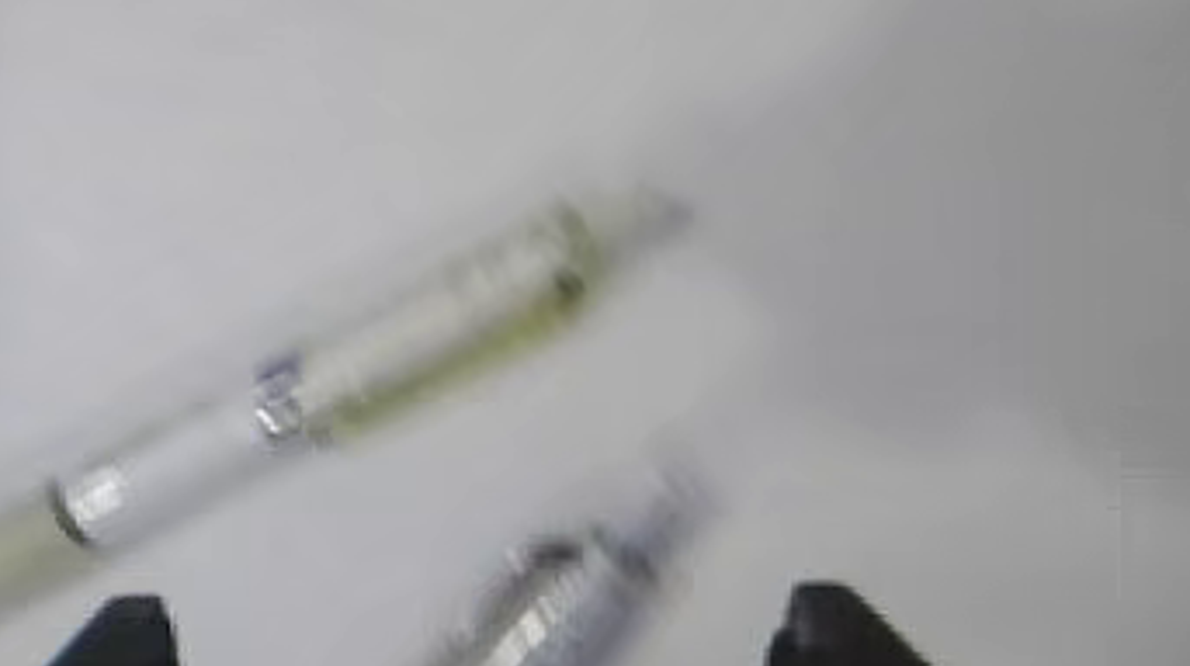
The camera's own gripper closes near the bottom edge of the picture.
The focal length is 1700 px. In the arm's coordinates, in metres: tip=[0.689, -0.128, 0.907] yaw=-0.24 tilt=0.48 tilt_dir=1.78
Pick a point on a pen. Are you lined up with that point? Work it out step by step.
Pen: at (522, 286)
Going straight down, the gripper lands at: (635, 464)
Offset right in the image ≈ -0.015 m
Offset up in the image ≈ 0.025 m
Image right, in the arm's axes = (cos(yaw), sin(yaw)) = (cos(-0.24), sin(-0.24)) = (0.971, -0.238)
Image up, in the arm's axes = (-sin(yaw), cos(yaw)) = (0.238, 0.971)
Move = offset right · image right + offset up · image up = -0.015 · (0.971, -0.238) + 0.025 · (0.238, 0.971) = (-0.009, 0.028) m
Target = tip + move = (0.689, -0.128) + (-0.009, 0.028) = (0.680, -0.100) m
Length of the move = √((-0.009)² + 0.028²) = 0.029 m
Lined up (within 0.02 m)? 0.029 ≥ 0.02, so no
